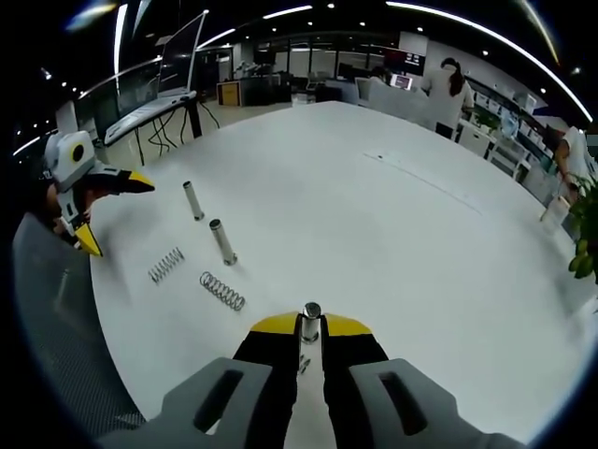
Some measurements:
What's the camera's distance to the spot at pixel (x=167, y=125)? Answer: ~307.6 centimeters.
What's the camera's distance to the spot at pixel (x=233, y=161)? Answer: ~37.7 centimeters.
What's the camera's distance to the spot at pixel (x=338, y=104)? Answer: ~89.0 centimeters.
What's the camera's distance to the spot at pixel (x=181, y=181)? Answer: ~32.7 centimeters.
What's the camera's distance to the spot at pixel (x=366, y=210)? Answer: ~27.9 centimeters.
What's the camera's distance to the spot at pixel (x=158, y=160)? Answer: ~41.0 centimeters.
